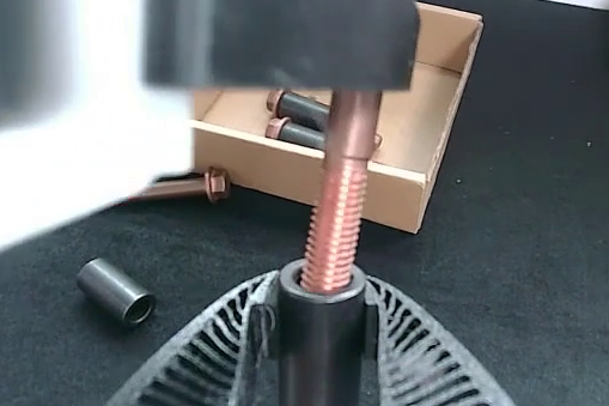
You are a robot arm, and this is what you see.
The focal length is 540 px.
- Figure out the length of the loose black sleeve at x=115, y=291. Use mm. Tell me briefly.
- In real life, the loose black sleeve at x=115, y=291 is about 38 millimeters long.
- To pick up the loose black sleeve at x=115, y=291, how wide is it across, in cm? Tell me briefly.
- The loose black sleeve at x=115, y=291 has a width of 1.8 centimeters.
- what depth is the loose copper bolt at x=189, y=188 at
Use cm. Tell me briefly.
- The estimated depth of the loose copper bolt at x=189, y=188 from the camera is 30.1 centimeters.
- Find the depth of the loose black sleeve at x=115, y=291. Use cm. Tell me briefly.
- From the lens, the loose black sleeve at x=115, y=291 is about 24.8 centimeters away.
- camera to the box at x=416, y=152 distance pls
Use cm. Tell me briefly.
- The box at x=416, y=152 has a depth from the camera of 33.0 centimeters.
